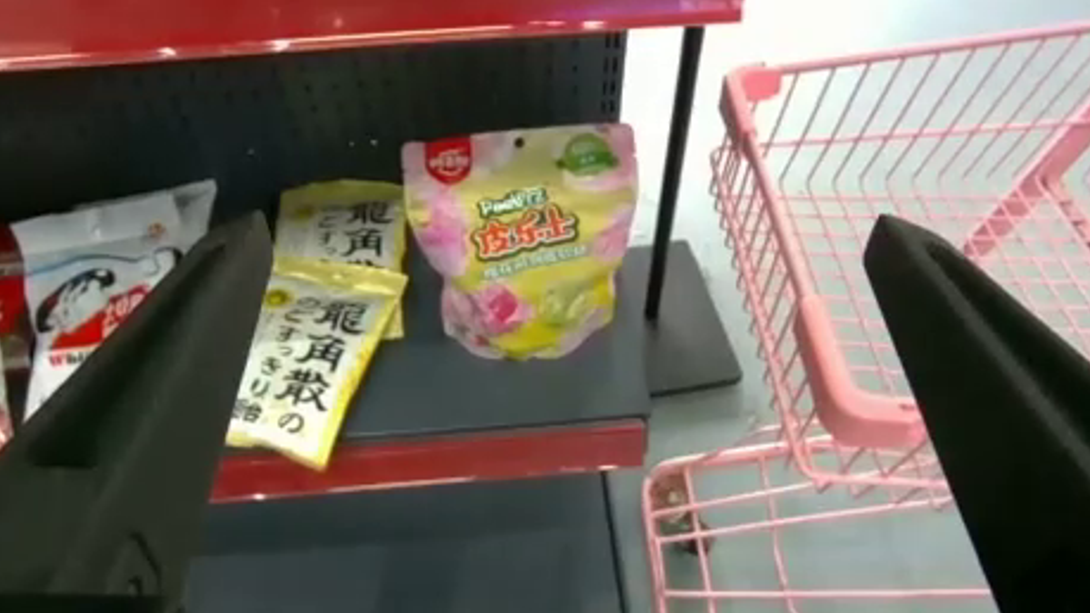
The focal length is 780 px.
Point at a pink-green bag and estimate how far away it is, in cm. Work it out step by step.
Location: (521, 245)
Edges: (423, 254), (627, 236)
Span in the image = √((627 - 423)² + (254 - 236)²) = 205 px
Actual span ≈ 15.8 cm
Depth = focal length × actual span / span in the image = 780 × 15.8 / 205 = 60.1 cm
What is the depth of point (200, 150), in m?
0.755
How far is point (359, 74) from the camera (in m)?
0.717
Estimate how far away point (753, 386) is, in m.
1.251
